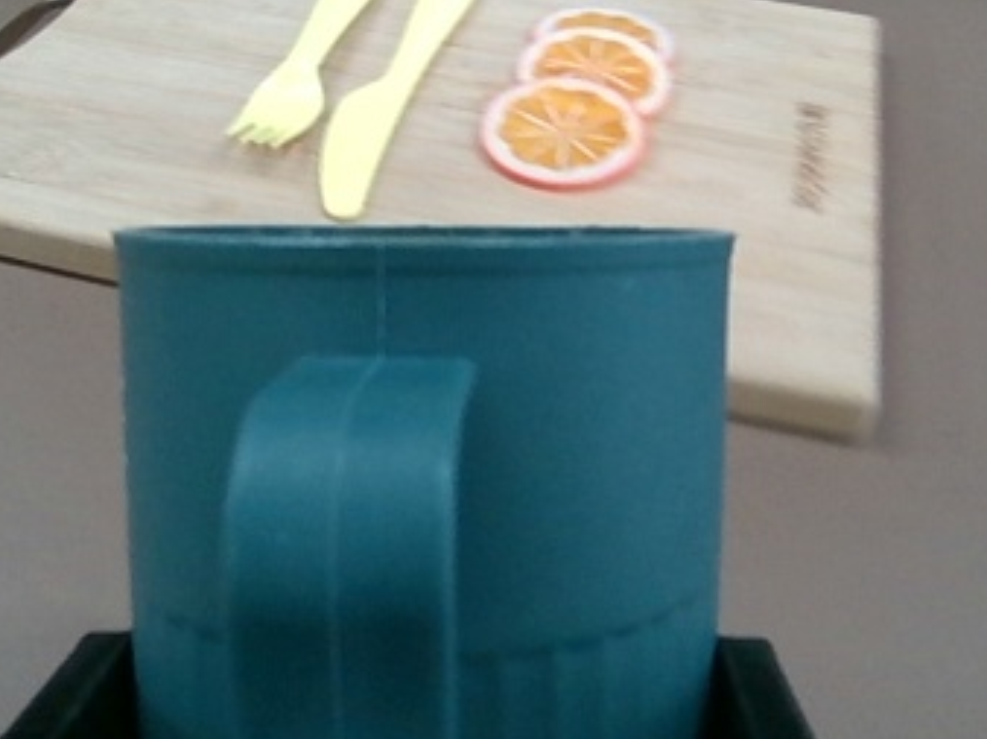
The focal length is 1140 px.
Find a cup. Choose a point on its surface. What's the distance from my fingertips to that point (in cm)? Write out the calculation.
Where the fingertips would meet: at (426, 718), depth: about 16.4 cm
Cup: at (424, 451), depth: about 9.6 cm
Forward = object depth - fingertip depth = 9.6 - 16.4 = -6.8 cm
Right of the fingertips: about 0.4 cm
Down from the fingertips: about -4.9 cm
Total distance = sqrt(forward^2 + right^2 + down^2) = sqrt((-6.8)^2 + 0.4^2 + (-4.9)^2) = 8.4 cm
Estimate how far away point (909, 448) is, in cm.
32.0
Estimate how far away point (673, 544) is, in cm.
12.3
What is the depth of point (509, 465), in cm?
11.1
